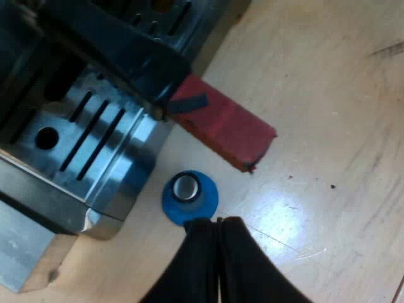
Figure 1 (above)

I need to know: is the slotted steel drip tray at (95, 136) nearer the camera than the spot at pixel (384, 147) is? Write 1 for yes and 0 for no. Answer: 1
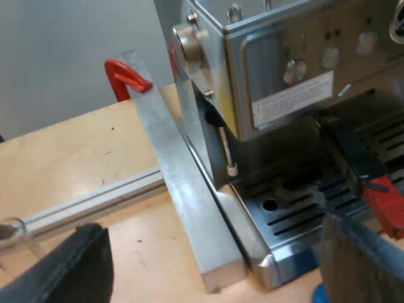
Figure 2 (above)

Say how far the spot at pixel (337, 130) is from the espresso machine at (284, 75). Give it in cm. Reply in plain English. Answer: Just about 8.8 cm.
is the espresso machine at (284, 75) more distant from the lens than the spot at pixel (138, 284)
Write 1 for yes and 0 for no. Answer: 0
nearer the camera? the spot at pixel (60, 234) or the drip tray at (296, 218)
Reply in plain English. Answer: It's the drip tray at (296, 218).
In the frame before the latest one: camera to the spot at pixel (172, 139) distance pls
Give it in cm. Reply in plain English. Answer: It's about 36.4 cm away.
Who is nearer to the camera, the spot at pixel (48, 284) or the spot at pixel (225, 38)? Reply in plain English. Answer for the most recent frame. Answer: The spot at pixel (48, 284) is closer to the camera.
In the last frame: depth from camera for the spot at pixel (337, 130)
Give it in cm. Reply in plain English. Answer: 33.8 cm.
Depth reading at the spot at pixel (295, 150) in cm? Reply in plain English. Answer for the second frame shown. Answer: Roughly 51.6 cm from the viewpoint.
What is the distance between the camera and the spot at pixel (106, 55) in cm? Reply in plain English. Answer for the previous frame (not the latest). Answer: Close to 16.8 cm.
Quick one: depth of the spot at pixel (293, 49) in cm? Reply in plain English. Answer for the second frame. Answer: The spot at pixel (293, 49) sits about 27.2 cm away.
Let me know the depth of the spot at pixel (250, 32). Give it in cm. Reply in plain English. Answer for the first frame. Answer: Its depth is about 38.7 cm.
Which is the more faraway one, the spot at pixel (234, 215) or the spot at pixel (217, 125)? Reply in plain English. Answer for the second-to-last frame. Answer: The spot at pixel (234, 215), I'd say.
